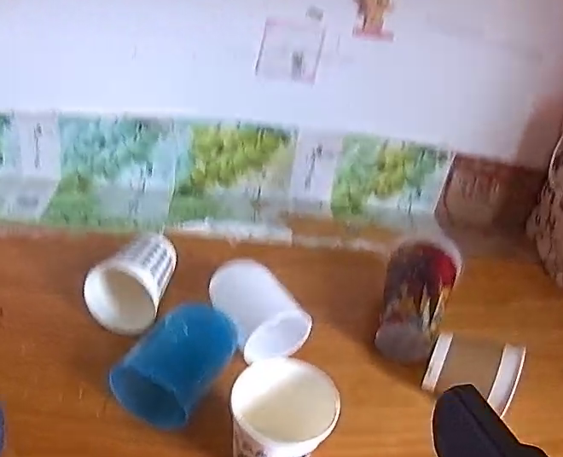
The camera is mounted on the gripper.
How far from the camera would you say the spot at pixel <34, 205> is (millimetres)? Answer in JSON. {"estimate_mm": 612}
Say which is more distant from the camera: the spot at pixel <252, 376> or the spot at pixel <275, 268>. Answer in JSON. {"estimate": "spot at pixel <275, 268>"}
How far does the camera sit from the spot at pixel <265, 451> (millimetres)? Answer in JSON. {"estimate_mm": 321}
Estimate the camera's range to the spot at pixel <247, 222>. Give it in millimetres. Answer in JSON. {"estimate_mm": 653}
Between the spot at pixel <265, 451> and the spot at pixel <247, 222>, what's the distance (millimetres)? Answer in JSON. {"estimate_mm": 367}
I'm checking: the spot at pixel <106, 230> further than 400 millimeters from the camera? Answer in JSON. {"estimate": true}
